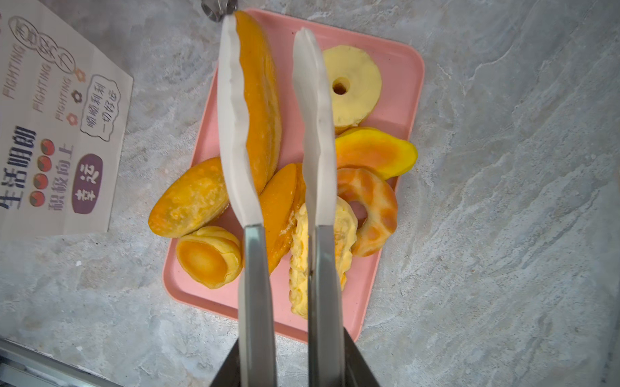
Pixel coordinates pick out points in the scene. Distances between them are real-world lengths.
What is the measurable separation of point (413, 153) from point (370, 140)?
0.050 metres

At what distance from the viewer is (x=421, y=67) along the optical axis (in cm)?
31.8

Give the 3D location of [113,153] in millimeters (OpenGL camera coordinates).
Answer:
(-274, 53, -301)

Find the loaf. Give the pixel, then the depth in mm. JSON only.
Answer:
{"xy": [261, 97], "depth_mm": 250}

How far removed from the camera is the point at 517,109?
1.078ft

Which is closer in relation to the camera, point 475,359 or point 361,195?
point 361,195

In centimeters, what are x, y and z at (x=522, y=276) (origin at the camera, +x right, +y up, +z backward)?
(27.0, -10.0, -30.7)

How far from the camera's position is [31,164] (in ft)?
0.672

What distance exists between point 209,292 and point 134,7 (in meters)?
0.397

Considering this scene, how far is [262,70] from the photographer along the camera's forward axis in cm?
25.5

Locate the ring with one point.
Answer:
[356, 83]

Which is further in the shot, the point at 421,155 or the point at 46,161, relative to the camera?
the point at 421,155

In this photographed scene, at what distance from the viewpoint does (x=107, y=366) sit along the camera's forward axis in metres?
0.279

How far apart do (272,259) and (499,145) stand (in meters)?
0.324

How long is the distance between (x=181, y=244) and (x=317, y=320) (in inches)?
9.33

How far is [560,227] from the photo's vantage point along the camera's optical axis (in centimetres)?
31.4

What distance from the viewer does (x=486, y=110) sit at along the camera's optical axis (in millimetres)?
327

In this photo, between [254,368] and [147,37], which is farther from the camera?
[147,37]

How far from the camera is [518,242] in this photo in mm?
311
